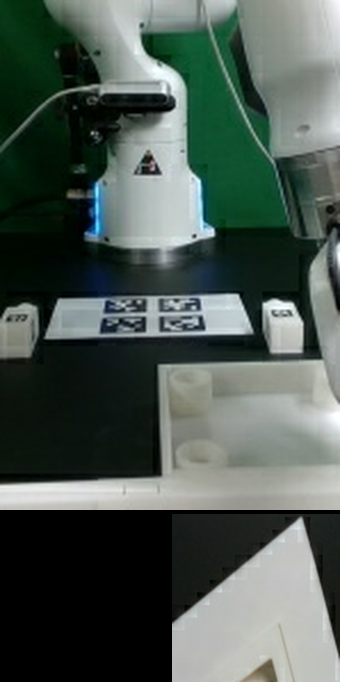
<question>If you measured straight from the point at x=179, y=560 to the point at x=226, y=618 with a ruler, what would you get (inches)? Return JSON.</question>
<answer>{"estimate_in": 1.7}</answer>
<question>Work out which of the point at x=226, y=618 and the point at x=179, y=560 is closer to the camera. Return JSON.</question>
<answer>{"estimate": "point at x=226, y=618"}</answer>
<question>Checking: how far is the point at x=256, y=645 from the point at x=201, y=583 (inches)? Return JSON.</question>
<answer>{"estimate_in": 1.7}</answer>
<question>Camera distance of the point at x=303, y=624 (inches)? Return JSON.</question>
<answer>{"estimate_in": 4.3}</answer>
<question>Checking: how far is the point at x=323, y=601 from my camera right now (inches)? Return JSON.</question>
<answer>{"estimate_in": 4.3}</answer>
<question>Figure out whether the point at x=183, y=590 or the point at x=256, y=645 is nearer the camera. Return JSON.</question>
<answer>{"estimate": "point at x=256, y=645"}</answer>
